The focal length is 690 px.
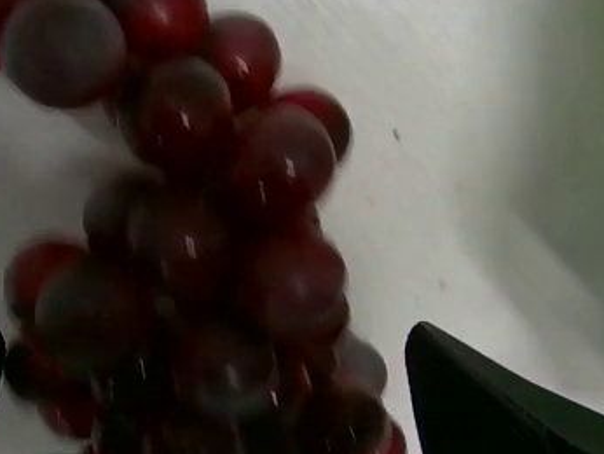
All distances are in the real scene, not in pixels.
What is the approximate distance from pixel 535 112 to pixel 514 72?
1.2 centimetres

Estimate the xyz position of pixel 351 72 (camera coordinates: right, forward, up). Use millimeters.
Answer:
(11, 157, 35)

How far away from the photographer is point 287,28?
0.149 meters

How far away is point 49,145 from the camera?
0.145 meters

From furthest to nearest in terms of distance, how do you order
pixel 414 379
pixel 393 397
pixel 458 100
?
pixel 393 397 → pixel 458 100 → pixel 414 379

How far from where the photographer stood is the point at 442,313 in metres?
0.193

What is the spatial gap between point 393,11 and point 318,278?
0.074 m

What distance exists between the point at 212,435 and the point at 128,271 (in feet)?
0.102

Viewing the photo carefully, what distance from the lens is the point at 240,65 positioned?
0.371 ft

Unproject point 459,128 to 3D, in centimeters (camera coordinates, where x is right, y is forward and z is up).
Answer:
(3.8, 17.0, 2.4)

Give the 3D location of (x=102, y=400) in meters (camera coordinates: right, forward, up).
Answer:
(-0.036, 0.118, -0.031)

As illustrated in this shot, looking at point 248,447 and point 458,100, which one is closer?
point 248,447

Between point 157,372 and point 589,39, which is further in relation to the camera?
point 589,39

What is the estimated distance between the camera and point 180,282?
0.345 feet

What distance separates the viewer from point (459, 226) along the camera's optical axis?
7.17 inches

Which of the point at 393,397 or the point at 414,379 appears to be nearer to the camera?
the point at 414,379

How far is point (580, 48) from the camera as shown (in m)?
0.169

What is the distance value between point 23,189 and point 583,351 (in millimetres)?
167

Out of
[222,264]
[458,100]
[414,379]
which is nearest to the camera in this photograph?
[222,264]

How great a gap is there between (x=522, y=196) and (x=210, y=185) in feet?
0.338

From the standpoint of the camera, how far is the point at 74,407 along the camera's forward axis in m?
0.123

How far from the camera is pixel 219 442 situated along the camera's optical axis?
0.114m

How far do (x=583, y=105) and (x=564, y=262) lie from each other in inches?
1.75
